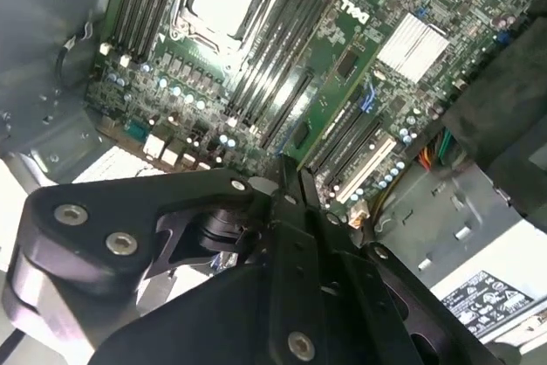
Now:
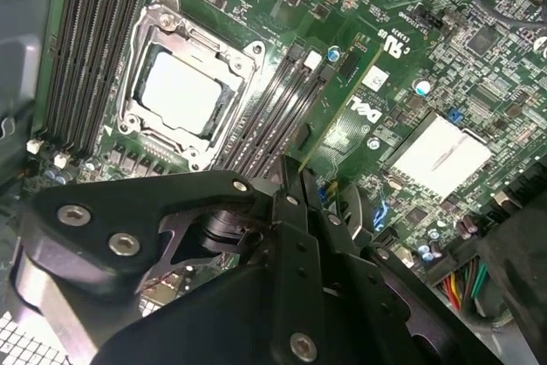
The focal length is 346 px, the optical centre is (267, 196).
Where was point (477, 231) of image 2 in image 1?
[443, 111]
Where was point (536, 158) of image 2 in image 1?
[483, 49]
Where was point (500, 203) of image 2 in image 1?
[458, 86]
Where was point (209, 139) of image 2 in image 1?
[241, 40]
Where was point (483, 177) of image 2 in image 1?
[446, 68]
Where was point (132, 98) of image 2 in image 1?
[184, 6]
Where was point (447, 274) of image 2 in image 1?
[421, 148]
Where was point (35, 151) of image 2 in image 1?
[106, 52]
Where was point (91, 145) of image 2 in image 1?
[147, 50]
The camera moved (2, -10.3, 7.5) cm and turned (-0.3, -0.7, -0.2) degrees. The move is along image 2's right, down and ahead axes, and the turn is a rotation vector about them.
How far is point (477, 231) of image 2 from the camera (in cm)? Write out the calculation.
In image 1: (443, 111)
Lens distortion: small
Corrected for the turn = (443, 111) rotated by (0.3, 0.7, 0.2) degrees = (449, 109)
Disparity in y = 109 - 231 = -122 px
Pixels from centre = 109 - 196 = -87 px
Depth = (focal length × move down - pixels from centre × move ahead) / disparity = (346 × (-10.3) - (-87) × 7.5) / (-122) = (-3563.8 - (-652.5)) / (-122) = -2911.3 / (-122) = 23.9 cm
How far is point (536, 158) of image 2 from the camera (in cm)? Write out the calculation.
In image 1: (483, 49)
Lens distortion: small
Corrected for the turn = (483, 49) rotated by (0.3, 0.7, 0.2) degrees = (490, 46)
Disparity in y = 46 - 158 = -112 px
Pixels from centre = 46 - 196 = -150 px
Depth = (focal length × move down - pixels from centre × move ahead) / disparity = (346 × (-10.3) - (-150) × 7.5) / (-112) = (-3563.8 - (-1125)) / (-112) = -2438.8 / (-112) = 21.8 cm
